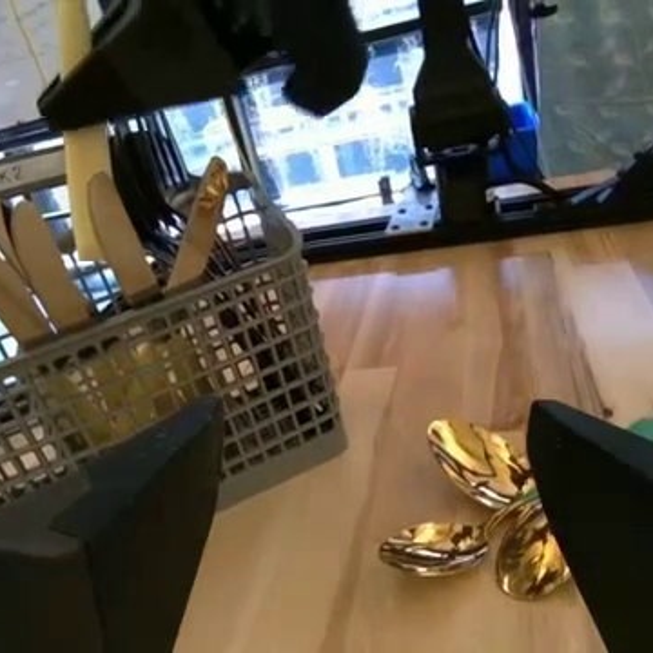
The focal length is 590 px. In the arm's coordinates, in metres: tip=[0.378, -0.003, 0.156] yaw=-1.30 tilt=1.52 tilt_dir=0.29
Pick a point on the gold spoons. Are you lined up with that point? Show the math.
Gold spoons: at (530, 552)
Going straight down, the gripper lands: below the picture
Offset right in the picture ≈ 0.054 m
Offset up in the picture ≈ 0.109 m
Picture right, in the arm's axes = (cos(yaw), sin(yaw)) = (cos(-1.30), sin(-1.30)) = (0.267, -0.964)
Picture up, in the arm's axes = (-sin(yaw), cos(yaw)) = (0.964, 0.267)
Move = offset right × picture right + offset up × picture up = 0.054 × (0.267, -0.964) + 0.109 × (0.964, 0.267) = (0.119, -0.023) m
Target = tip + move = (0.378, -0.003) + (0.119, -0.023) = (0.497, -0.026) m
Distance to move = √(0.119² + (-0.023)²) = 0.121 m
Lined up (within 0.02 m)? 0.121 ≥ 0.02, so no
